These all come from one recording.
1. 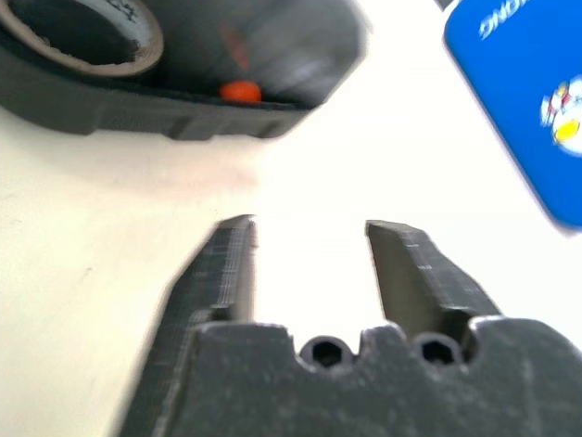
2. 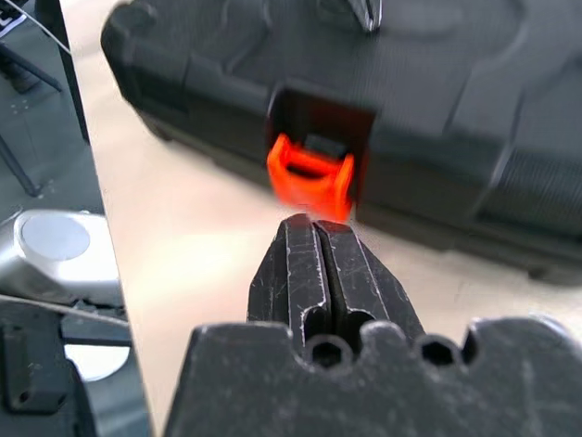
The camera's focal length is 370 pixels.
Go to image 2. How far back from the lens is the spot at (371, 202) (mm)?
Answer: 138 mm
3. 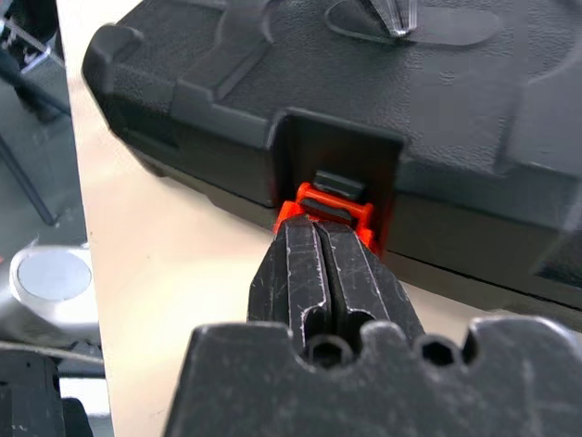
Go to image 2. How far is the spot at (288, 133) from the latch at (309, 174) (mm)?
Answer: 20 mm
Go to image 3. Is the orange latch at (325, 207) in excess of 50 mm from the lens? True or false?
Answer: true
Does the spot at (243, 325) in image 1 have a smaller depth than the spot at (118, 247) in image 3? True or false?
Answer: true
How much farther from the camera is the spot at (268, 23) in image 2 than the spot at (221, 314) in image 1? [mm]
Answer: 88 mm
